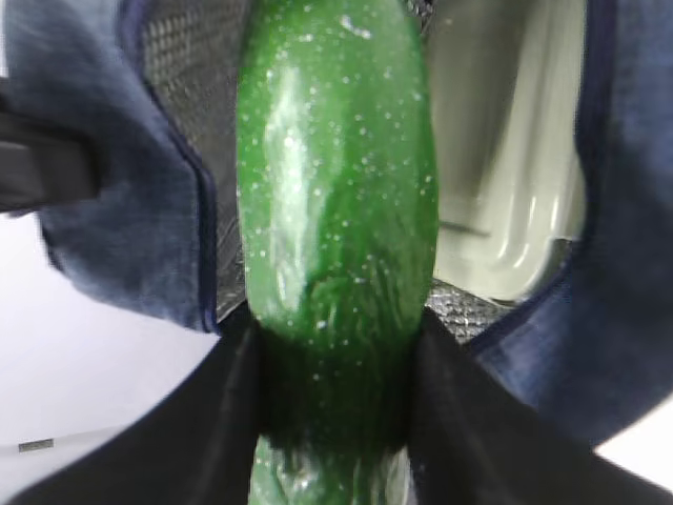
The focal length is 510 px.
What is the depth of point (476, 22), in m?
0.207
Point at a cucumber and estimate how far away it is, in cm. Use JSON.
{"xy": [338, 179], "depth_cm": 9.0}
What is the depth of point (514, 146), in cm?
19.3
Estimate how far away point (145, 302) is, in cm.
18.0
